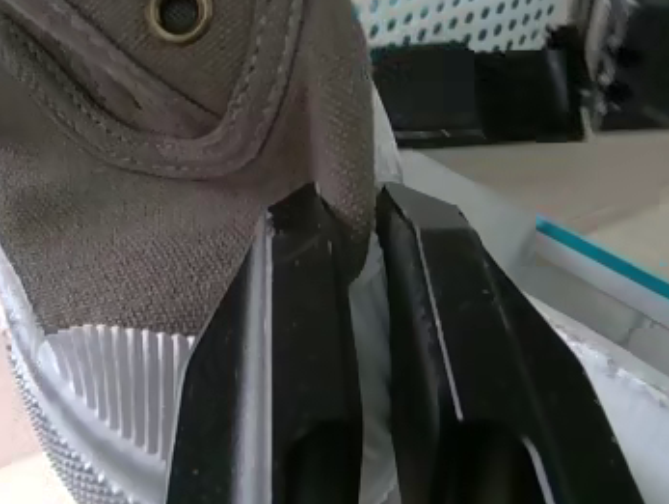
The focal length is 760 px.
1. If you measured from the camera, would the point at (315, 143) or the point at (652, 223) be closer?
point at (315, 143)
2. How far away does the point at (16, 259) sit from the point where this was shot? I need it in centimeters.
11.1
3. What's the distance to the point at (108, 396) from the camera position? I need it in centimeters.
10.2
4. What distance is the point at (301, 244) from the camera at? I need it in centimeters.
7.9
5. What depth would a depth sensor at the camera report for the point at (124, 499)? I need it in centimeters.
10.3
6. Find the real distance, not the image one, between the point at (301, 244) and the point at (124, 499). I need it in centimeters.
4.9
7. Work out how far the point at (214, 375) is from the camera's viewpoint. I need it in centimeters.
6.8
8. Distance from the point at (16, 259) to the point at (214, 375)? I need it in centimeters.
5.7
